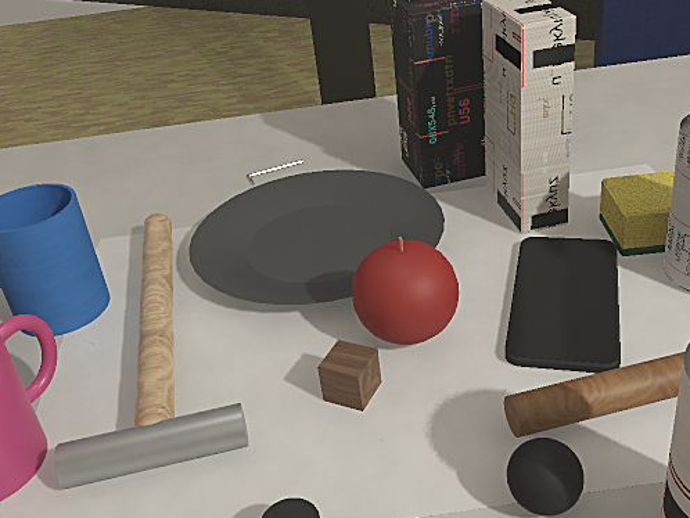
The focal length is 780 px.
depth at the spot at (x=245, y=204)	28 in.
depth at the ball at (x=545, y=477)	15 in.
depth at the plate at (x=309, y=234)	27 in.
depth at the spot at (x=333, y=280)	24 in.
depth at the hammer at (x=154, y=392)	20 in.
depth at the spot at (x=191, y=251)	26 in.
